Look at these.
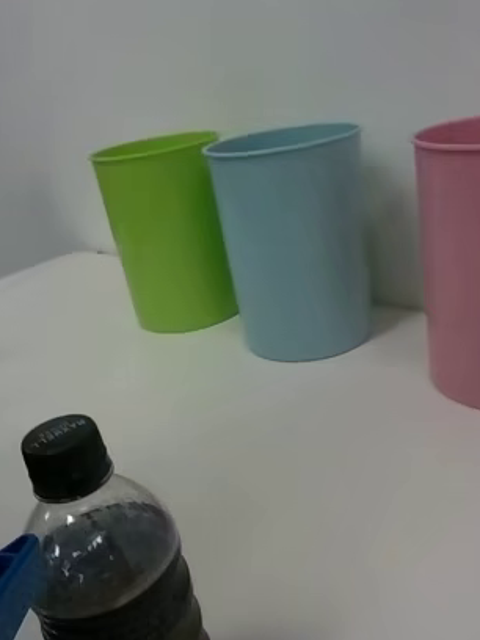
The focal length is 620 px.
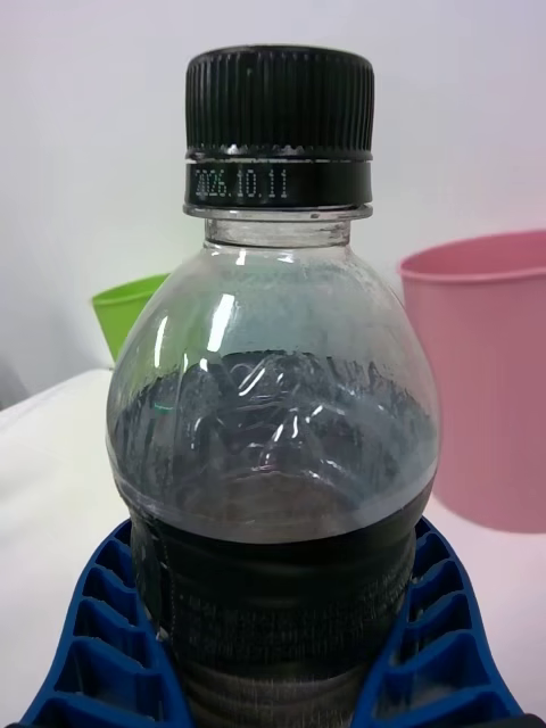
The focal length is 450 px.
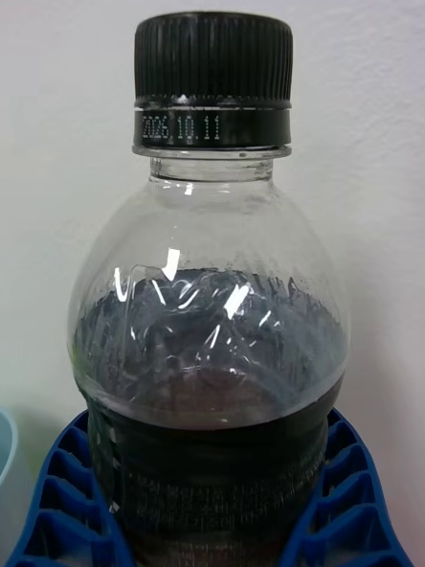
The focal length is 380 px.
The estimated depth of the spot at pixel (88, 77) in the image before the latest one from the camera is 67 cm.
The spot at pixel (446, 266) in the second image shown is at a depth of 43 cm.
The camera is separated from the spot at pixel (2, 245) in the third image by 26 cm.
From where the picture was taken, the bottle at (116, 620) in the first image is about 24 cm away.
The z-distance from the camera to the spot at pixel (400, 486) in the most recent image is 22 cm.
